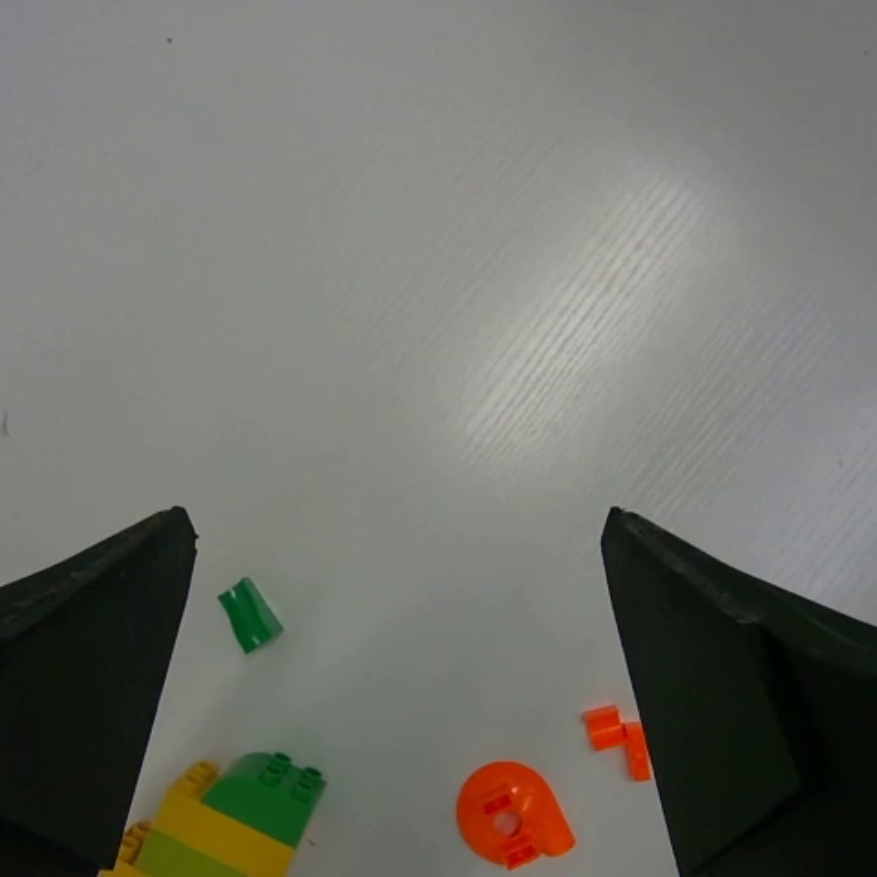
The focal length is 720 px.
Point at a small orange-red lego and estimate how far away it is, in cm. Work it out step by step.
Position in the image: (512, 821)
Endpoints: (465, 839), (553, 795)
Size in pixels = √((553 - 465)² + (839 - 795)²) = 98 px
Real size ≈ 4.6 cm
Depth = focal length × real size / size in pixels = 720 × 4.6 / 98 = 33.8 cm
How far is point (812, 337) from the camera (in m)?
0.345
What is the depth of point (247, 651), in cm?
33.4
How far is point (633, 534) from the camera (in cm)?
12.9
